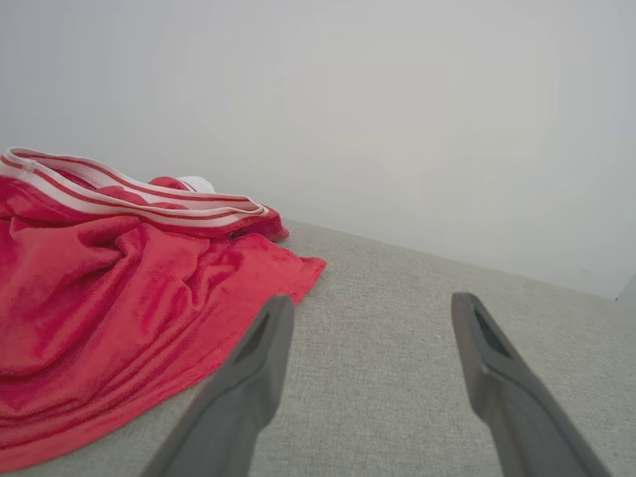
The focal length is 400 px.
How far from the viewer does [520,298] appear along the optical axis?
361 millimetres

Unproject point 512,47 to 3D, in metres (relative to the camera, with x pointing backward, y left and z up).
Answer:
(-0.504, -0.263, 0.262)

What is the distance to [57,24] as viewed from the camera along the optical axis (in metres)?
0.514

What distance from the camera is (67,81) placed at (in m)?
0.547

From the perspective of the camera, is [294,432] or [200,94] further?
[200,94]

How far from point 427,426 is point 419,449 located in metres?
0.016

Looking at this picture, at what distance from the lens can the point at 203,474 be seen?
61 millimetres

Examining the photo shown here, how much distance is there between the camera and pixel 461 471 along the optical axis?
0.206 m

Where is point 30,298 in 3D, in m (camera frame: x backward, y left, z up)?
(-0.205, 0.136, -0.029)

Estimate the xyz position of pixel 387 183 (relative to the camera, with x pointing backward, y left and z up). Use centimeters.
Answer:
(-60.4, -10.6, 8.4)

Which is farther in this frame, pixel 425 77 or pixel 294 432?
pixel 425 77

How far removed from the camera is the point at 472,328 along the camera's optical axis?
0.266 feet

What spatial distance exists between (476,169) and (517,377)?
0.577 metres

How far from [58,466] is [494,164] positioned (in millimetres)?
595

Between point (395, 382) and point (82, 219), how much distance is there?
22.0 cm

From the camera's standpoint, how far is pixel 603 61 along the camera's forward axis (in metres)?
0.504

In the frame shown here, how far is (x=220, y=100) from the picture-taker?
553 millimetres

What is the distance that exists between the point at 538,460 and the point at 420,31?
1.803 ft

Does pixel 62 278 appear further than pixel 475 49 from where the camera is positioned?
No

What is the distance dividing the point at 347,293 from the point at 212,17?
1.300 feet

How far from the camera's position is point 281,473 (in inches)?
7.73
